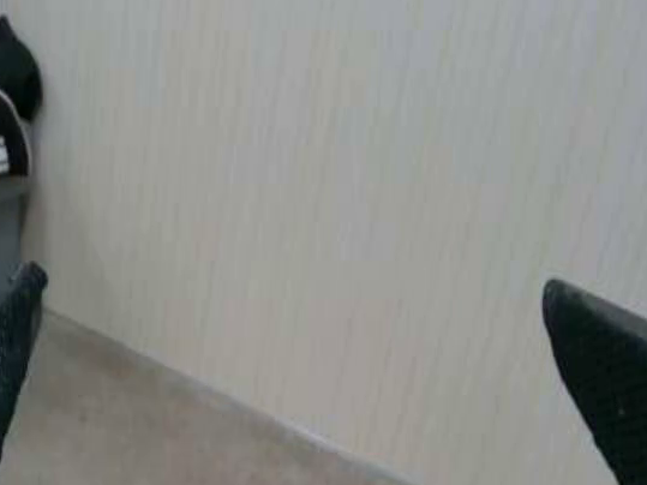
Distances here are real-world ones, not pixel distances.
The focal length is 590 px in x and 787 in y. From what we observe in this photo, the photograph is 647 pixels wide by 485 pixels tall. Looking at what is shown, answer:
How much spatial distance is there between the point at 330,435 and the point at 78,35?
68.5 cm

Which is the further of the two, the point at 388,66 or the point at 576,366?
the point at 388,66

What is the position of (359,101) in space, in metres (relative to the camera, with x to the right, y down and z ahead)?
(0.052, -0.159, 0.933)

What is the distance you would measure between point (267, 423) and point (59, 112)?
1.860 feet

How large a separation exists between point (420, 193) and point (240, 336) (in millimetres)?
355

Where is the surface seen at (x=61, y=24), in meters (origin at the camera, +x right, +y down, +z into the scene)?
(-0.463, -0.290, 1.028)

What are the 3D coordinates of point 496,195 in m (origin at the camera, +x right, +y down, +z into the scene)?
(0.249, -0.049, 0.908)

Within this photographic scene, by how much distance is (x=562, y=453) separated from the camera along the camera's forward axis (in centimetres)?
93.4

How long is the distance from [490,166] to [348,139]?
20.9cm

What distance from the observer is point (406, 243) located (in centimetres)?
94.5

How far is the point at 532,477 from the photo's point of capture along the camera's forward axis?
94.7cm

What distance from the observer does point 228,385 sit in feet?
3.442

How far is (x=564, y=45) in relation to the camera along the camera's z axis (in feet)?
2.835

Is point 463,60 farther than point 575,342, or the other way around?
point 463,60

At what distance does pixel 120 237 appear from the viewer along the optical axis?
3.470 feet

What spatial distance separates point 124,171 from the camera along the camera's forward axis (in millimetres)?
1038

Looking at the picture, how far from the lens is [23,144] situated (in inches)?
39.41

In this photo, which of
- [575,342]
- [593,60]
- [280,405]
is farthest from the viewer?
[280,405]

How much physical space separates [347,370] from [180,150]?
0.398 meters

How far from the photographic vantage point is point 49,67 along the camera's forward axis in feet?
3.425

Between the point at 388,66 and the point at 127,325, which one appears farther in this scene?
the point at 127,325

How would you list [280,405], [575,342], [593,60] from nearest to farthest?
1. [575,342]
2. [593,60]
3. [280,405]

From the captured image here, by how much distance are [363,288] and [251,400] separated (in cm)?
25.6
